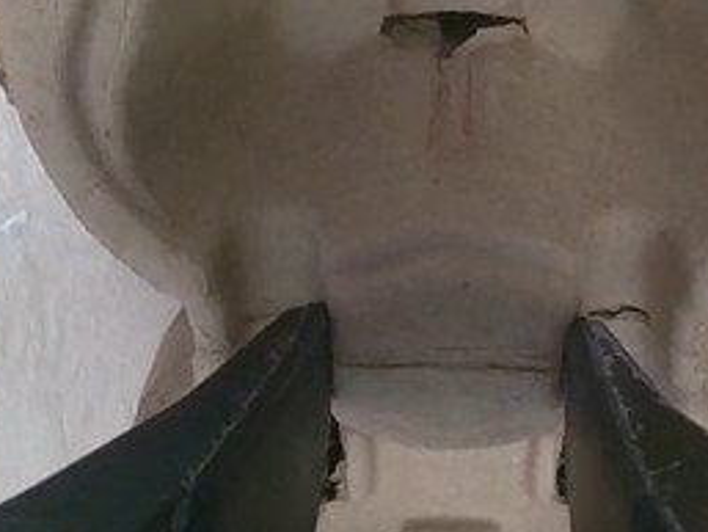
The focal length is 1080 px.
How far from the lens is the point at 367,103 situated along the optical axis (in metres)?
0.153

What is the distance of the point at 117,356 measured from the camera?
0.827 feet

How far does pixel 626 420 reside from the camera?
100 millimetres

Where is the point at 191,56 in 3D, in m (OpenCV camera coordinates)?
(-0.021, -0.027, 0.142)

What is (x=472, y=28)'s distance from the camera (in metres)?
0.159

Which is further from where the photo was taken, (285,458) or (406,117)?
(406,117)

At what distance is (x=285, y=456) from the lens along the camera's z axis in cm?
11.4

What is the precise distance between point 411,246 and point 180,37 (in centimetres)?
4.0

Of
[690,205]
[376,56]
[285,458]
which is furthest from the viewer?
[376,56]

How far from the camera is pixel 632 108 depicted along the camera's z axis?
147 millimetres

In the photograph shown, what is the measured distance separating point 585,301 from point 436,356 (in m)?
0.021

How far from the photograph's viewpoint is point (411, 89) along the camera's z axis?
6.07 inches

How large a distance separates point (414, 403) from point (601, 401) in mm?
47

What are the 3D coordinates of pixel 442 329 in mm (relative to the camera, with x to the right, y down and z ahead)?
(12, 8, 144)

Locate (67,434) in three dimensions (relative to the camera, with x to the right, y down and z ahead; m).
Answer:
(-0.066, 0.038, 0.266)

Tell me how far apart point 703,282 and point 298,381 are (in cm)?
5.4

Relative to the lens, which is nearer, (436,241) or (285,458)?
(285,458)

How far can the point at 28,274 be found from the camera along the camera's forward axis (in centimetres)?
24.1

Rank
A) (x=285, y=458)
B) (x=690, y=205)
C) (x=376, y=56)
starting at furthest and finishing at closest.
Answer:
(x=376, y=56), (x=690, y=205), (x=285, y=458)

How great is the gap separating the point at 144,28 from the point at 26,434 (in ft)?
0.527

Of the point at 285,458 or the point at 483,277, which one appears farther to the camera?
the point at 483,277

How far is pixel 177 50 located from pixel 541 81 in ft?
0.168

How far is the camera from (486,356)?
0.146m
